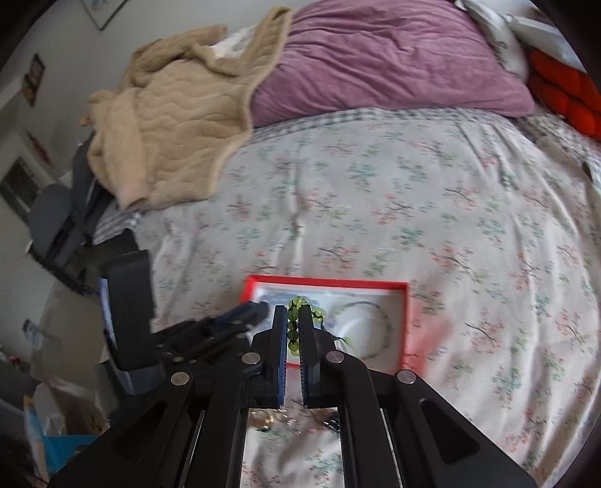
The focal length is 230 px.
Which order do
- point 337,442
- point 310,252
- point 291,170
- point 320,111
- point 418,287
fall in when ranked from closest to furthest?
point 337,442 → point 418,287 → point 310,252 → point 291,170 → point 320,111

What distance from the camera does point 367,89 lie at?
0.423 meters

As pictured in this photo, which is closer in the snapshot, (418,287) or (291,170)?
(418,287)

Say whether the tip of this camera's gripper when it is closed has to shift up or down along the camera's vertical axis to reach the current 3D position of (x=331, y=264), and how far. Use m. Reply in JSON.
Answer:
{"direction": "up", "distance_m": 0.023}

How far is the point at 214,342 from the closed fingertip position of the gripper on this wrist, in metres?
0.080

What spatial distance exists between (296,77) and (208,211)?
1.298 ft

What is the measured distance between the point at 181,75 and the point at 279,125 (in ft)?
1.545

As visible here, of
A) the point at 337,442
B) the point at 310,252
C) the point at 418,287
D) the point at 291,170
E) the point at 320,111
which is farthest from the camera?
the point at 320,111

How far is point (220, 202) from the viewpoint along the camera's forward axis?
1.446ft

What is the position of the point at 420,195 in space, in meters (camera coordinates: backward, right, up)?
(-0.297, 0.185, 0.086)

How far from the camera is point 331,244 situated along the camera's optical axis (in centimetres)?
31.7

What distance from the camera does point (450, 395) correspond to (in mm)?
160

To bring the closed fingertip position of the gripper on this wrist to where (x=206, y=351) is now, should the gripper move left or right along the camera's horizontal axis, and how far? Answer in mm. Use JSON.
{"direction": "left", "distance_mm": 68}

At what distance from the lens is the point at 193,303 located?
34.8 cm

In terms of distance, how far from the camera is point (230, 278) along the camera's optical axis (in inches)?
13.64

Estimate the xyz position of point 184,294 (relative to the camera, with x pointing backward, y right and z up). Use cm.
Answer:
(-37.3, -19.4, -7.1)

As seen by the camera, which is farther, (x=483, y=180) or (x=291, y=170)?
(x=291, y=170)

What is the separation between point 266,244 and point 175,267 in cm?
23.2

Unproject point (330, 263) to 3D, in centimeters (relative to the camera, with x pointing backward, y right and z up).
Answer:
(-30.3, 4.7, -1.3)

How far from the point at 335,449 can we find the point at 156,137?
872 mm

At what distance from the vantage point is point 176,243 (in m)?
0.497

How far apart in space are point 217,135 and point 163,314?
469mm

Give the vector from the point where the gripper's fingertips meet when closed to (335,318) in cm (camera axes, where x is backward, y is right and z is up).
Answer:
(-10.0, 4.1, -3.0)

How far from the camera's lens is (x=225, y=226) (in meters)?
0.435

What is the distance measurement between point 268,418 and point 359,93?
2.088ft

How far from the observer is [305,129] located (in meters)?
0.448
